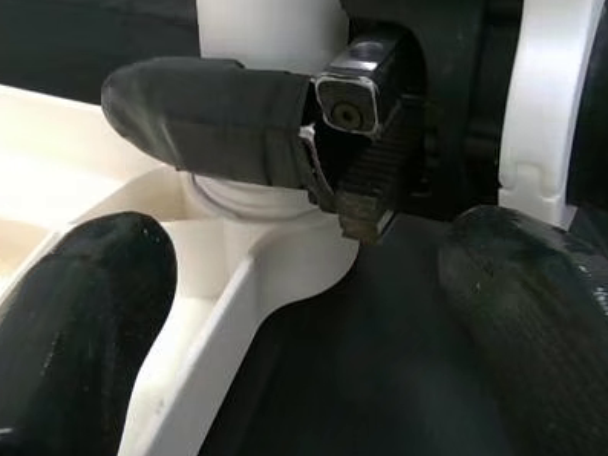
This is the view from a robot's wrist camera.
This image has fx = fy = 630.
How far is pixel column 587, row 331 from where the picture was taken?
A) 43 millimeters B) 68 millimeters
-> B
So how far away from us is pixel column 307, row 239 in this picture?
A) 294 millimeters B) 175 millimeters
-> B
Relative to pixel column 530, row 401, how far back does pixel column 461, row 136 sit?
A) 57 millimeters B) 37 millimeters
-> B
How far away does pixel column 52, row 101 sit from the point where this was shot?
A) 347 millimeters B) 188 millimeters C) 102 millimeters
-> B
